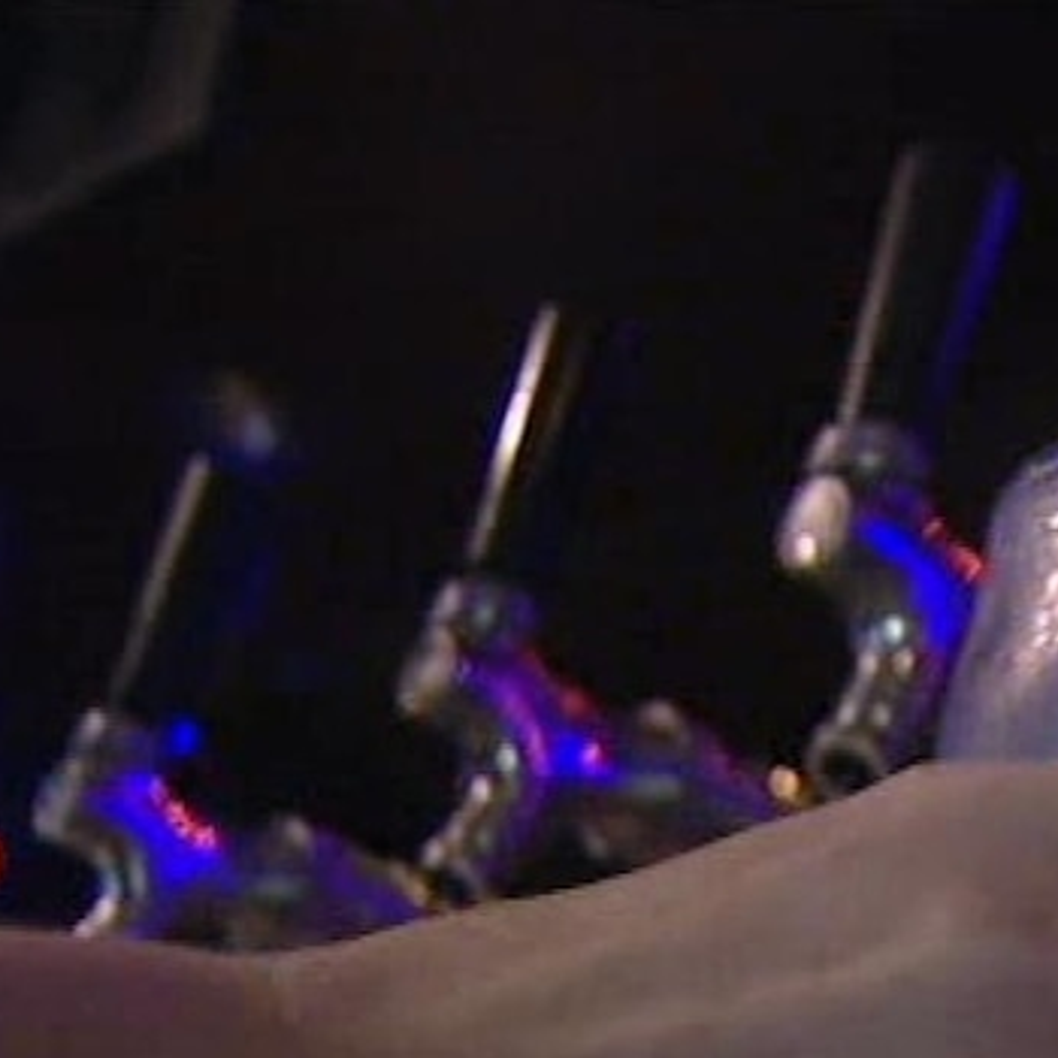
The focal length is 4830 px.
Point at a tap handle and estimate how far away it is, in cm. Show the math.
Location: (926, 285)
Edge pixels: (887, 421), (965, 149)
Span in the image = √((965 − 887)² + (421 − 149)²) = 283 px
Actual span ≈ 8.1 cm
Depth = focal length × actual span / span in the image = 4830 × 8.1 / 283 = 138.2 cm
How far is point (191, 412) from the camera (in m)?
1.798
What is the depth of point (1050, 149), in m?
1.509
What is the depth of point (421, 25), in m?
1.560
